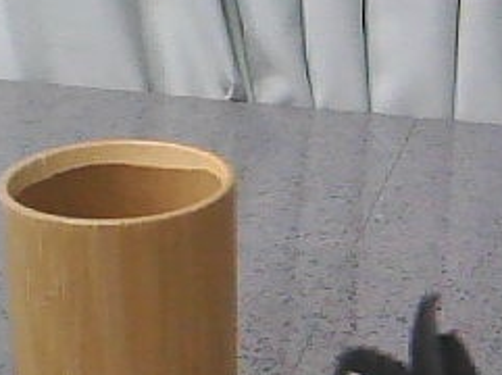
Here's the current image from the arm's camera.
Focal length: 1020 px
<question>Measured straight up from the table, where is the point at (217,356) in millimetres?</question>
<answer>68 mm</answer>
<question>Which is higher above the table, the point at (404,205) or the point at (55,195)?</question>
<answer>the point at (55,195)</answer>
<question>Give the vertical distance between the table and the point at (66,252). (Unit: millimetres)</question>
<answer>118 mm</answer>
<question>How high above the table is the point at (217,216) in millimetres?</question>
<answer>122 mm</answer>
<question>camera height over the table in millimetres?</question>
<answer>270 mm</answer>
